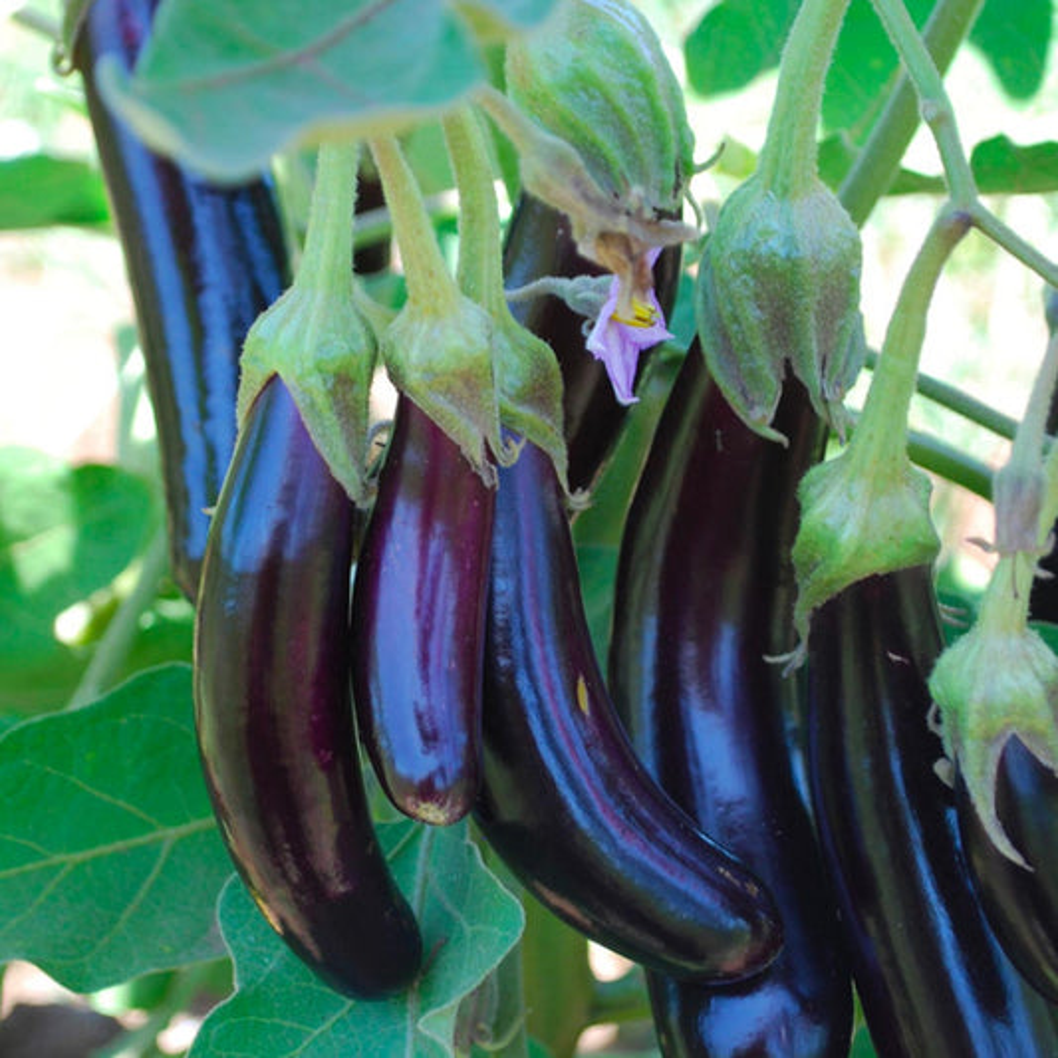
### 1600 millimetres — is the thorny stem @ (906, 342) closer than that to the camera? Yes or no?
Yes.

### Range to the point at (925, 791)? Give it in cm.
70 centimetres.

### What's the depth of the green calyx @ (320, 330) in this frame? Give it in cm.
65 centimetres.

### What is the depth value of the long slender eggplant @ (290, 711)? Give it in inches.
25 inches.

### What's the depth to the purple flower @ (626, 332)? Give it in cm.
69 centimetres.

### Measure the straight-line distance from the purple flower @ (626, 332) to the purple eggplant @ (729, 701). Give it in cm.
12 centimetres.

